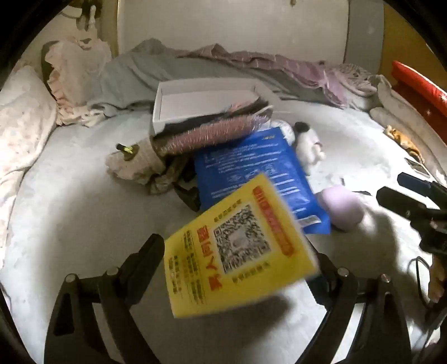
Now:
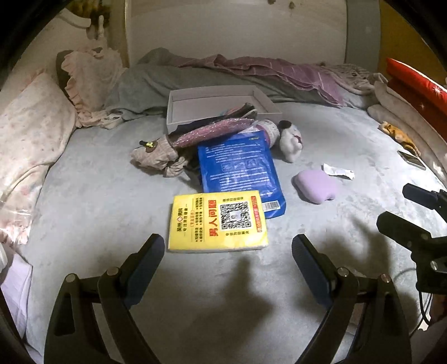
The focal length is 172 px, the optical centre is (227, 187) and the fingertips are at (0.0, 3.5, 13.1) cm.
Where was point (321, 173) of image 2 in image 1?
[345, 190]
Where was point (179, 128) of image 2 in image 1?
[168, 127]
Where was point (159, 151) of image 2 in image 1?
[140, 160]
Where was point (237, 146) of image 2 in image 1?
[246, 149]
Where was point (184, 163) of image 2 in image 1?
[173, 177]
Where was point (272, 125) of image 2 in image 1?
[287, 127]
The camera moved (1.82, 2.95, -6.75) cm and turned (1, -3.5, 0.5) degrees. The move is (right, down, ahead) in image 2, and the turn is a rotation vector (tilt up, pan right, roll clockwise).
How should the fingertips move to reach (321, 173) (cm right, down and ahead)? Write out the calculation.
In image 1: (345, 190)
Lens distortion: too large to triangulate
Depth by eye ≈ 24.4 cm
Right of the camera ≈ 15.0 cm
Down from the camera ≈ -2.3 cm
Offset = (right, down, depth) − fingertips = (15.0, -2.3, 24.4) − (0.0, 3.5, 13.1) = (15.0, -5.8, 11.3) cm
Would the fingertips close on that exact spot? no
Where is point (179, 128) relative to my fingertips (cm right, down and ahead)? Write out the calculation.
In image 1: (168, 127)
Lens distortion: small
With the camera's turn undone = (168, 127) rotated by (-1, 3.5, -0.5) degrees = (179, 132)
Disparity in y = 132 − 128 = 4 px, too small to triangulate
Depth by eye ≈ 23.4 cm
Right of the camera ≈ -7.0 cm
Down from the camera ≈ -8.7 cm
Offset = (right, down, depth) − fingertips = (-7.0, -8.7, 23.4) − (0.0, 3.5, 13.1) = (-7.0, -12.2, 10.3) cm
Would the fingertips close on that exact spot? no
